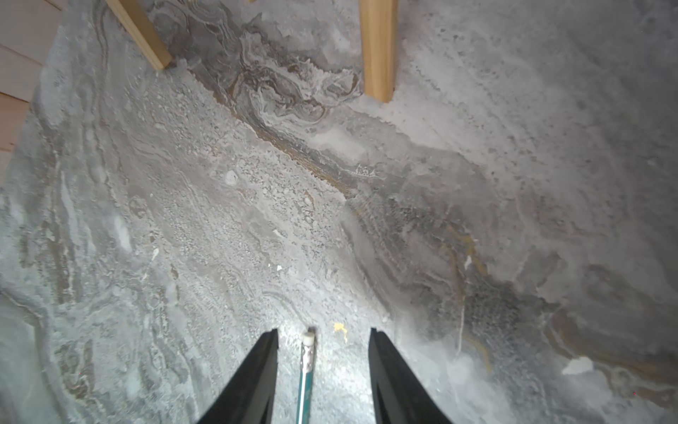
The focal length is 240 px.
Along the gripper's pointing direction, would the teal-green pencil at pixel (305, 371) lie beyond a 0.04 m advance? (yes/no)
no
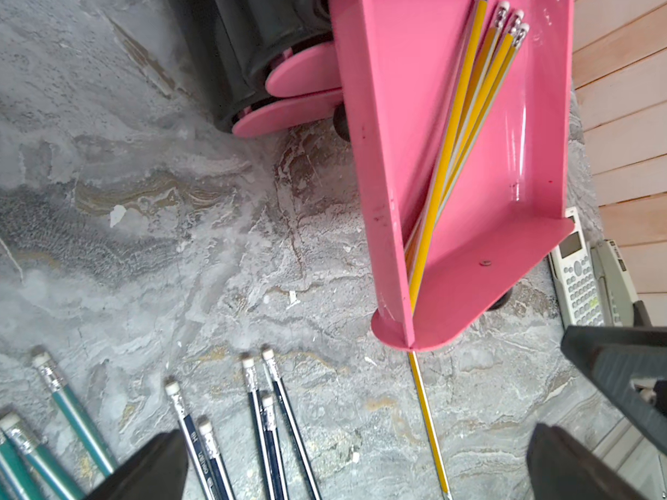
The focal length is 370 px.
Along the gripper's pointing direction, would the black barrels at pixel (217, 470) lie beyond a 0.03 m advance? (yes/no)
yes
